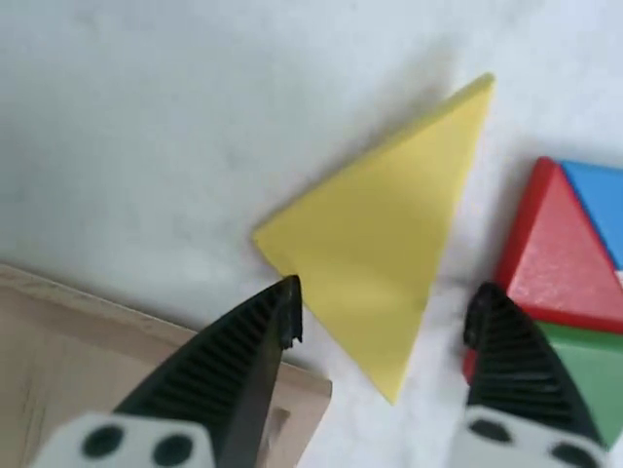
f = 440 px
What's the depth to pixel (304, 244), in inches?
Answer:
5.2 inches from the camera.
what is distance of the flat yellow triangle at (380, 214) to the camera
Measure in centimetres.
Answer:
12.6 centimetres from the camera.
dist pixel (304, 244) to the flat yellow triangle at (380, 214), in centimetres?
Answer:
Approximately 2.4 centimetres.
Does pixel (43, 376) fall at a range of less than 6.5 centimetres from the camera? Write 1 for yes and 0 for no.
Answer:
0
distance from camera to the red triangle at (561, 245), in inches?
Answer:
4.9 inches from the camera.
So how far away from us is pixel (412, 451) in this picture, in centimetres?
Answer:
The camera is 17.3 centimetres from pixel (412, 451).
